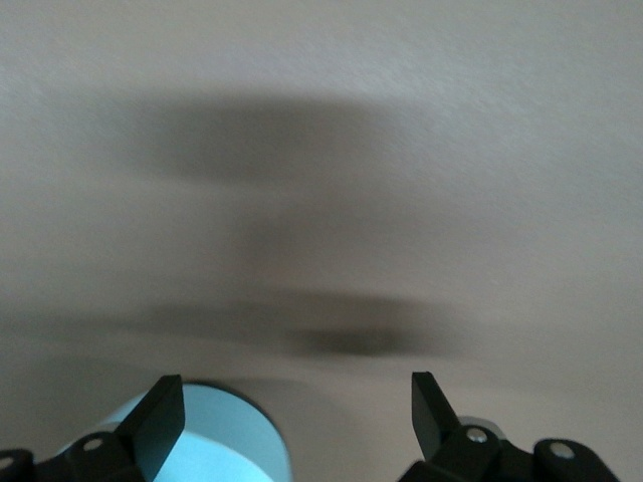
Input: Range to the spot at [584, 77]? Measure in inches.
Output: About 6.2 inches.
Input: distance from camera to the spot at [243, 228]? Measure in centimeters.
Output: Its depth is about 18.3 centimeters.
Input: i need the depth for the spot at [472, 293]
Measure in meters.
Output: Estimated at 0.185 meters.
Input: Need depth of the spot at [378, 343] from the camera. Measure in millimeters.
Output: Roughly 196 millimeters.
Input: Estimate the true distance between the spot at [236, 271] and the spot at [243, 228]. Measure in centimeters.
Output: Roughly 2.2 centimeters.
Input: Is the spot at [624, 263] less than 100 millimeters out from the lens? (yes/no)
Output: No.
